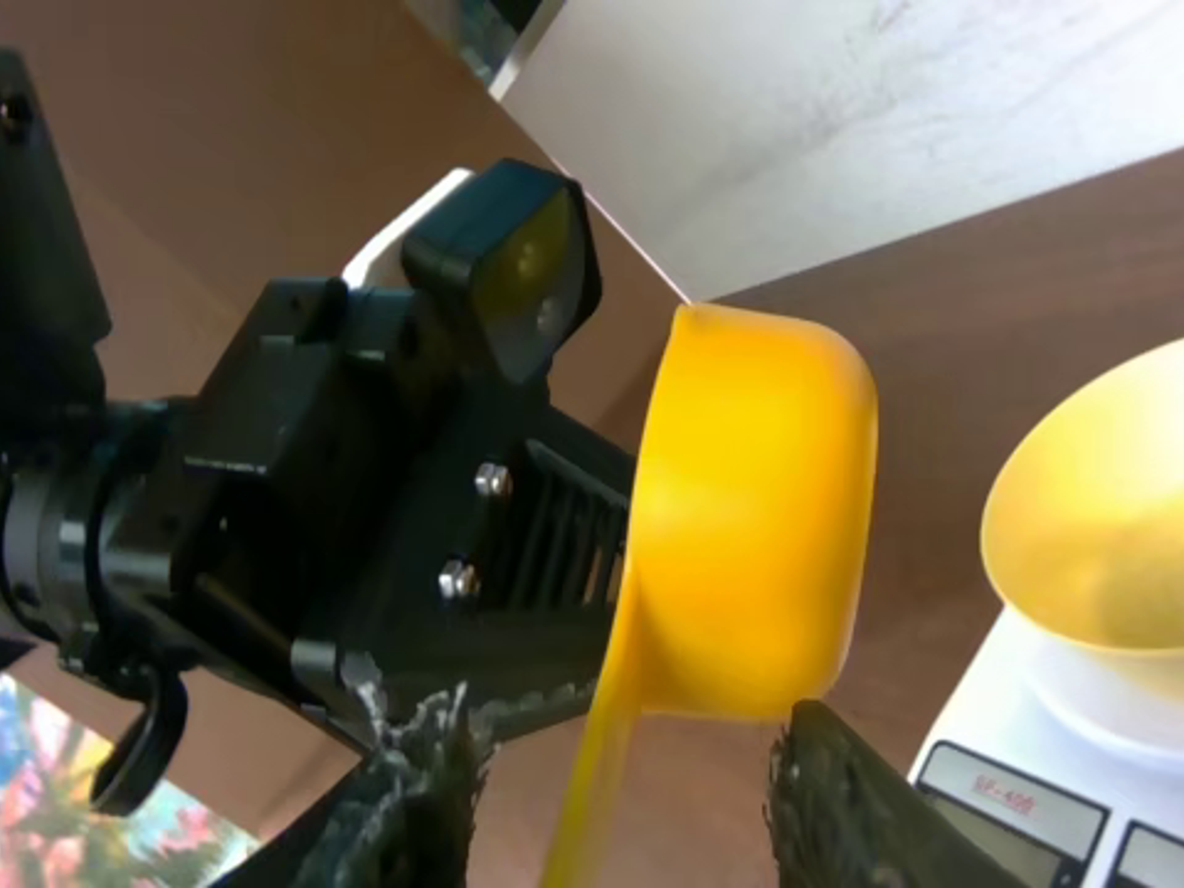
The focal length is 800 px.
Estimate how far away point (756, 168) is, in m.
0.791
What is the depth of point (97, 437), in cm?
16.0
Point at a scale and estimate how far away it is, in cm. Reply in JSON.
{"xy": [1116, 788], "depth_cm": 23.7}
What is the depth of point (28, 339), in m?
0.157
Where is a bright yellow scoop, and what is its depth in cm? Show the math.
Position in the image: (758, 442)
Endpoints: (623, 591), (847, 642)
Span in the image = √((847 − 623)² + (642 − 591)²) = 230 px
Real span ≈ 3.0 cm
Depth = focal length × real span ÷ span in the image = 800 × 3.0 ÷ 230 = 10.4 cm
